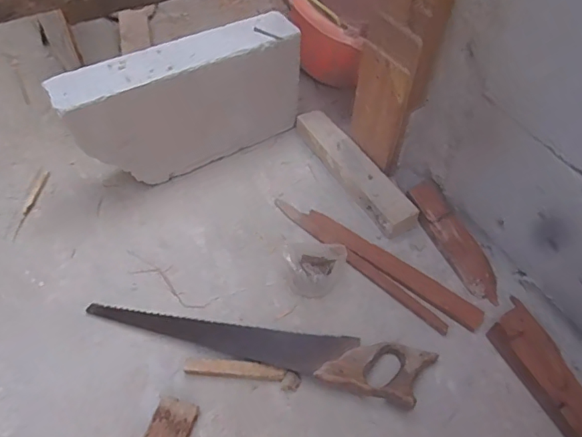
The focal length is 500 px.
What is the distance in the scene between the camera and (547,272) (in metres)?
0.686

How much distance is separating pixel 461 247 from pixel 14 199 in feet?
2.321

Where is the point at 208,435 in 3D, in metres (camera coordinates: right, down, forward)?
(-0.100, 0.265, 0.623)

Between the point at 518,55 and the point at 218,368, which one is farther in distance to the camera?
the point at 218,368

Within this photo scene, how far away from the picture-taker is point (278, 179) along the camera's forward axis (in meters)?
0.874

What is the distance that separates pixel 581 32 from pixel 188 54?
1.694 ft

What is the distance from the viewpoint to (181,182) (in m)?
0.864

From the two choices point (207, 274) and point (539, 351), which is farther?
point (207, 274)

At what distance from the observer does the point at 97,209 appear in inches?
32.50

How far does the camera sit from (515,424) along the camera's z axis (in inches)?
24.86

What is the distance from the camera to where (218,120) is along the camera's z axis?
33.70 inches

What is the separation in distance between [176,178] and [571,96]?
0.609 m

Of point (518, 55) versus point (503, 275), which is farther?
point (503, 275)

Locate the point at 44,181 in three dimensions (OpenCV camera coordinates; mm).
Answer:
(-401, -59, 860)

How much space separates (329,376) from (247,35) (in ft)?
1.693

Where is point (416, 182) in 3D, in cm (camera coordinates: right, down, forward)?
(22.3, -6.3, 87.1)

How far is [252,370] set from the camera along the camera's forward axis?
2.135ft

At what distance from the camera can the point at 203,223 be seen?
2.666 feet

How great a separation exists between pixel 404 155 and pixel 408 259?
187 mm

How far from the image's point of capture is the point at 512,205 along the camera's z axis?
0.700 m

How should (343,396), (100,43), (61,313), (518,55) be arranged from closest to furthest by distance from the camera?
(518,55) → (343,396) → (61,313) → (100,43)

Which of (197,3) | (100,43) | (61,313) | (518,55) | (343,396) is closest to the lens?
(518,55)

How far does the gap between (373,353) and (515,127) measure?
0.352m
